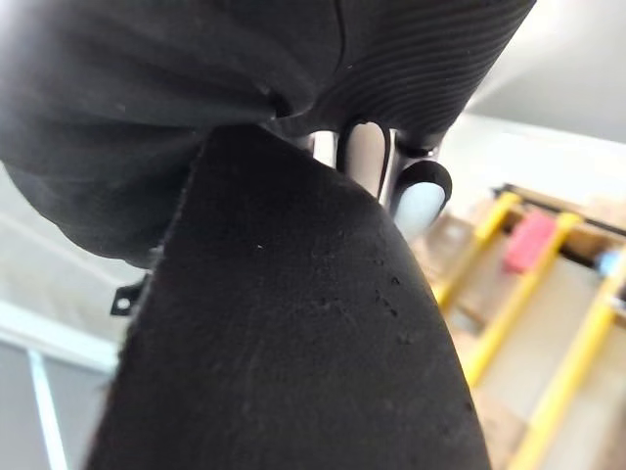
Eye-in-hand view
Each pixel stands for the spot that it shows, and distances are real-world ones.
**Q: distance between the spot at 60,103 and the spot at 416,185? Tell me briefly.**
Roughly 93 mm in a straight line.

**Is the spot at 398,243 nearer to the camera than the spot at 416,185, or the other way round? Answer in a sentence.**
That would be the spot at 398,243.

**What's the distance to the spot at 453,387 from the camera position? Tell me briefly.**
Around 55 mm.

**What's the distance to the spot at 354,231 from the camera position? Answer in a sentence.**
I'd estimate 64 mm.

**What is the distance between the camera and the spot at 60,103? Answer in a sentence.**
The depth is 43 mm.

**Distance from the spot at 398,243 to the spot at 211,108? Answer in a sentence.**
They're about 48 mm apart.

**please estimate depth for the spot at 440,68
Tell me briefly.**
Depth: 68 mm.

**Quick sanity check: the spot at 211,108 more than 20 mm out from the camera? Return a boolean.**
true

